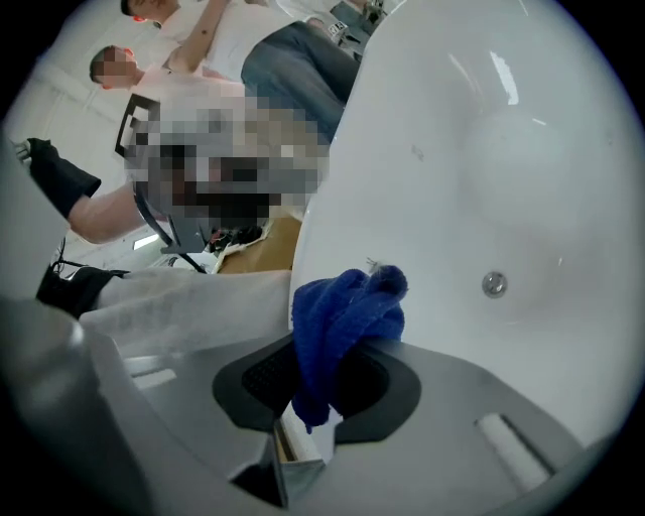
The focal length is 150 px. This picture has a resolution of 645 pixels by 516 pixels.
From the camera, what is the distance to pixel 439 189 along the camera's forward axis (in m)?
0.396

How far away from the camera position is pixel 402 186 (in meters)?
0.364

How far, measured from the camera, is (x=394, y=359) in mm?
58

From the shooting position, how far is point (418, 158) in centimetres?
36.5

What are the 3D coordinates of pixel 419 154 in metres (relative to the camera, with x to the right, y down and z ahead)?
(0.297, -0.307, 0.364)

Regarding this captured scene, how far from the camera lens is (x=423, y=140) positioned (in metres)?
0.360

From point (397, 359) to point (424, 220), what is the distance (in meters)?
0.450

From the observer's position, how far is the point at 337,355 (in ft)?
0.248

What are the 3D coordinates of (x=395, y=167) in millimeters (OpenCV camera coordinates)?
(197, -236, 351)

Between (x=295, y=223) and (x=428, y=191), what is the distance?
735 mm

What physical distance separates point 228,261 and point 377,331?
3.127 ft

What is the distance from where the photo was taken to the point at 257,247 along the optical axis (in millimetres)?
869

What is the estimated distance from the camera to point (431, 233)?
39.0 cm

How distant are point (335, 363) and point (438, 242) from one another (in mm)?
478

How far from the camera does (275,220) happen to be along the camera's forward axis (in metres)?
0.899

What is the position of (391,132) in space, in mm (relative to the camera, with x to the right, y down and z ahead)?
(194, -345, 333)

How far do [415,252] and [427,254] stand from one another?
0.046 meters
